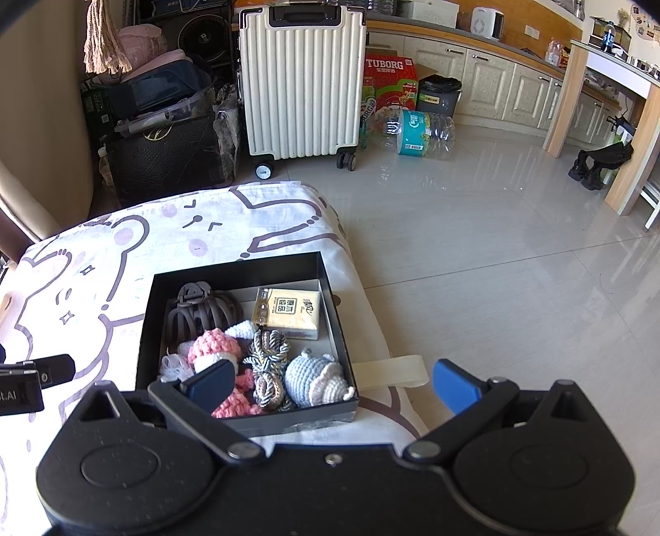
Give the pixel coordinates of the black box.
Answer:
(330,313)

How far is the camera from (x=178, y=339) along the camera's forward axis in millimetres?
301

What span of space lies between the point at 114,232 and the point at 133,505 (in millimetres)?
587

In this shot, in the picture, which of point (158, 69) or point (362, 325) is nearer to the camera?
point (362, 325)

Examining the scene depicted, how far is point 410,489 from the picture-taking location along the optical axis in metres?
0.045

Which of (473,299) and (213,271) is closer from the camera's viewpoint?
(213,271)

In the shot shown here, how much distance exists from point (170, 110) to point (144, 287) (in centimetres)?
59.3

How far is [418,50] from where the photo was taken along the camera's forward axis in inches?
41.51

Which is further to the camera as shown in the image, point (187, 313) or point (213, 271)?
point (213, 271)

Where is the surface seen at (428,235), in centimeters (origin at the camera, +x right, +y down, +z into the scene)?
(23.4, -12.9, 74.8)

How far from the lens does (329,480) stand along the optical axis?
4.8 centimetres

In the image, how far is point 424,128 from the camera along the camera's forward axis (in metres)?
0.929

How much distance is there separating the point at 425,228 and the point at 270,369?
0.619 meters

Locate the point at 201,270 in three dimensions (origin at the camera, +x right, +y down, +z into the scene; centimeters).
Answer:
(-15.1, -1.8, 32.1)

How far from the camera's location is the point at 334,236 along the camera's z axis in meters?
0.481

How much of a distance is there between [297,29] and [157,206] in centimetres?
57.2

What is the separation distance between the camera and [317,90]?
0.735 metres

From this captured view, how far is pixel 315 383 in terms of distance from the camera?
0.249 m
